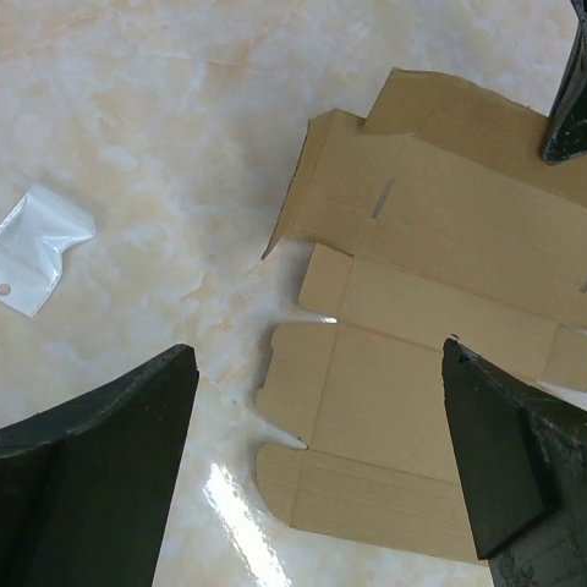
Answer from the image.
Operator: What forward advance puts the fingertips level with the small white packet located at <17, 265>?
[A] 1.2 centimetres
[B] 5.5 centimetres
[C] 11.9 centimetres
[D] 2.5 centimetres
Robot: C
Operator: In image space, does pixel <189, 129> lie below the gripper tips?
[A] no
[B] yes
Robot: A
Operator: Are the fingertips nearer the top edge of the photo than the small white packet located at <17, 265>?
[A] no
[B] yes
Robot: A
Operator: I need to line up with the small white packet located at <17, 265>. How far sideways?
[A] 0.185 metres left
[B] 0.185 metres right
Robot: A
